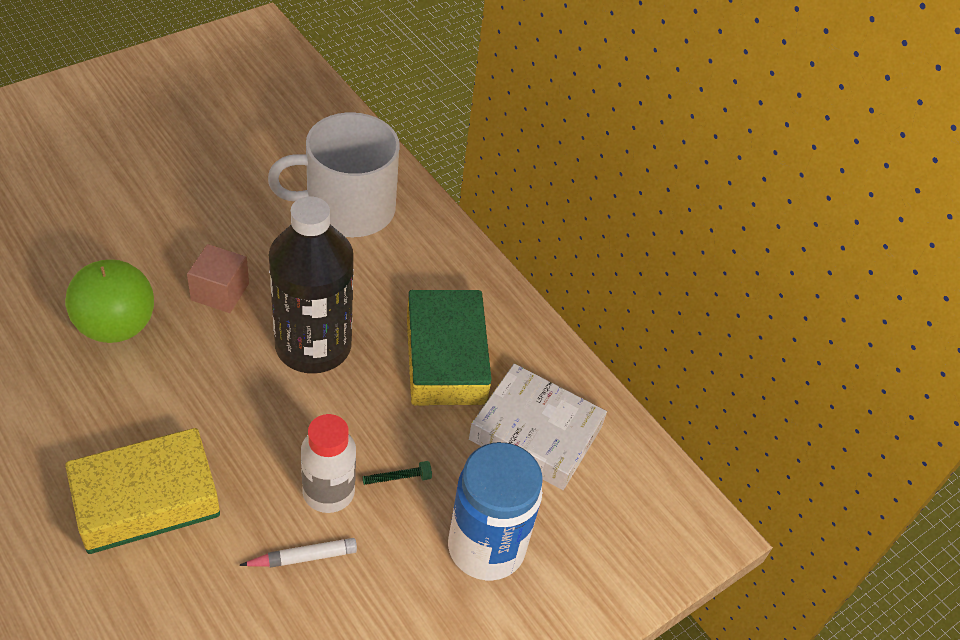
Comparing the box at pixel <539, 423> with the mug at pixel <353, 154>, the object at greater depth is the mug.
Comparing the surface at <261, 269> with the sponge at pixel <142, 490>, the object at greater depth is the surface at <261, 269>.
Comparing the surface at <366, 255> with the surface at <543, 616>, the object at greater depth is the surface at <366, 255>.
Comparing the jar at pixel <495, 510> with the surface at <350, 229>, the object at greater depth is the surface at <350, 229>.
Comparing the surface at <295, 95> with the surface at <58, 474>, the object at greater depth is the surface at <295, 95>.
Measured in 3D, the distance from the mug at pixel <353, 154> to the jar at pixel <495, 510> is 46.0 cm.
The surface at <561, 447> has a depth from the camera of 91.0 cm.
